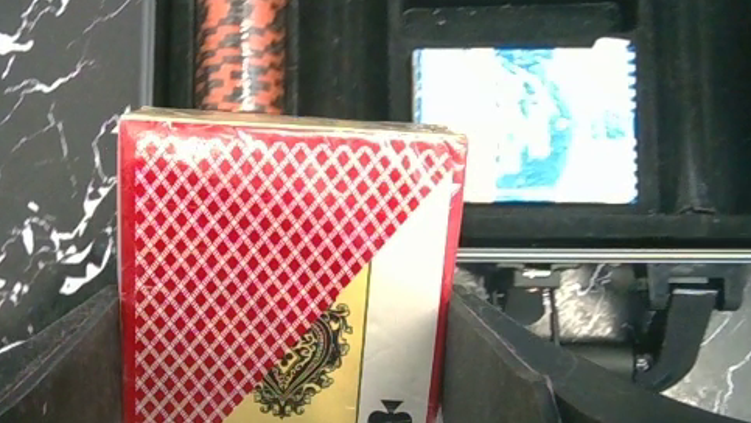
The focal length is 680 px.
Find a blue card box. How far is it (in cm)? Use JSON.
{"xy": [523, 123], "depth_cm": 27.9}
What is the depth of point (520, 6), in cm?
30.6
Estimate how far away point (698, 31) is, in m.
0.292
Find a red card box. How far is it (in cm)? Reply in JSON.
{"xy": [286, 330], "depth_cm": 13.0}
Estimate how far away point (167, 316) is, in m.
0.130
